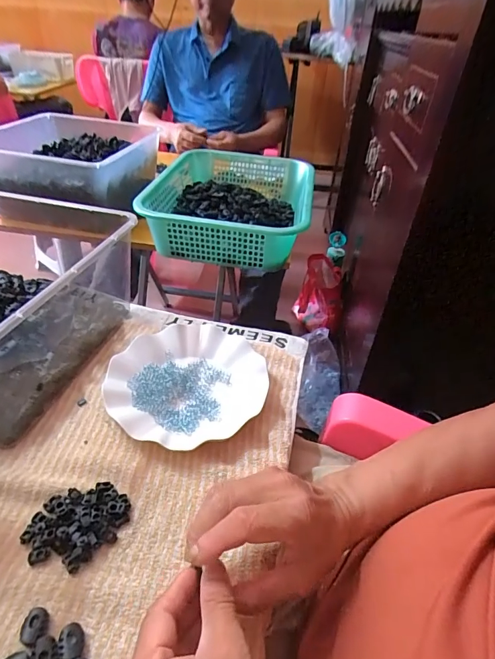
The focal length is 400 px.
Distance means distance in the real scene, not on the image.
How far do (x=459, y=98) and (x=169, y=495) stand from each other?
0.597 m

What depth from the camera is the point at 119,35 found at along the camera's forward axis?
5.345ft

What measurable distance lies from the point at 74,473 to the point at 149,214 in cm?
41.2

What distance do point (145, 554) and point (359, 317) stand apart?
1.114 m

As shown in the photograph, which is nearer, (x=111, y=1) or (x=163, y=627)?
(x=163, y=627)

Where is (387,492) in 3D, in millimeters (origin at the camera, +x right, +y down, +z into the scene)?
(119, 139, 338)

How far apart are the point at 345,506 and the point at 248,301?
0.926 metres

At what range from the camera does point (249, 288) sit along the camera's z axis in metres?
1.189

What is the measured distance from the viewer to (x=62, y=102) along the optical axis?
6.861 ft

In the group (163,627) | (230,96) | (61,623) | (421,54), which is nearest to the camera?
(163,627)

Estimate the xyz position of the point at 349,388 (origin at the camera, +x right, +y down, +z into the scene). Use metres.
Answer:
(0.290, 0.166, 1.124)

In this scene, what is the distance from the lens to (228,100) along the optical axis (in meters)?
1.363

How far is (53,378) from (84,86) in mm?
1651

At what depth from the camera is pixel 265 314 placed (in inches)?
49.68

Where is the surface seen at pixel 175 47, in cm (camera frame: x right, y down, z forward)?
(-23.8, -93.4, 131.0)

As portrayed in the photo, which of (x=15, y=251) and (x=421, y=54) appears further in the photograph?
(x=15, y=251)

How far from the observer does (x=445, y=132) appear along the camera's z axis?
0.553 metres

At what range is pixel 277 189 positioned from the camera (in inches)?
38.20

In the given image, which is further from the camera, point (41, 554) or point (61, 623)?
point (41, 554)

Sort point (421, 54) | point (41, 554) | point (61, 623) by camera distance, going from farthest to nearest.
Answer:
point (421, 54) → point (41, 554) → point (61, 623)

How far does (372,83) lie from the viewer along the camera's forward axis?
145.0 centimetres

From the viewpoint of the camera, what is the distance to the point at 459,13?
28.53 inches

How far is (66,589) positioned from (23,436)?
0.161 meters
